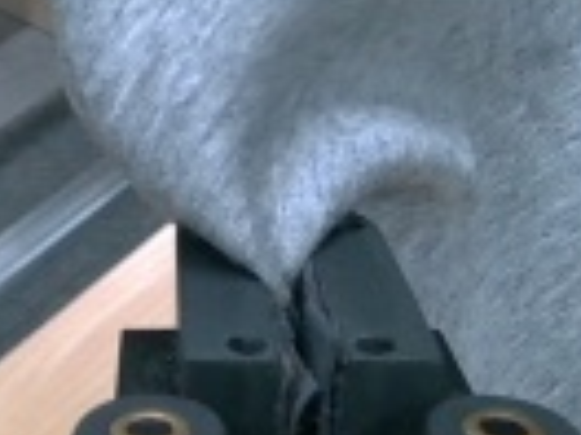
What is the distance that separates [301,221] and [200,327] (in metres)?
0.03

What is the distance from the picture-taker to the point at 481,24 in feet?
0.50

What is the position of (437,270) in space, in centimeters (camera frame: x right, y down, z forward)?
(2.3, 0.9, 16.0)

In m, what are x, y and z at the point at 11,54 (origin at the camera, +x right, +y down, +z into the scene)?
(-0.525, -0.306, 1.746)

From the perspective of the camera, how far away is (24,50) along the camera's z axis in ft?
5.78

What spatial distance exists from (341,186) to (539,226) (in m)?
0.07

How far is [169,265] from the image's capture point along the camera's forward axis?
573 mm

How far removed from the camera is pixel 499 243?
0.556 feet

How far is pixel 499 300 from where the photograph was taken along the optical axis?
6.73 inches

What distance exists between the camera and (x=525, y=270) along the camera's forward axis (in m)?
0.17

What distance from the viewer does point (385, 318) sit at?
0.09 m

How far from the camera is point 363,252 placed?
10.7 centimetres

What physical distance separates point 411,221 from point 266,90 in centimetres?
4.7

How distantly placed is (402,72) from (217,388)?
6.7 cm

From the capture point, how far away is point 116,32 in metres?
0.10

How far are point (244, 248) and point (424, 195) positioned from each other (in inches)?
1.97

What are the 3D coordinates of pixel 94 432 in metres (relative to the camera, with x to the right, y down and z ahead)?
(-0.015, 0.017, 0.072)

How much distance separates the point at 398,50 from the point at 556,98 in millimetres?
50
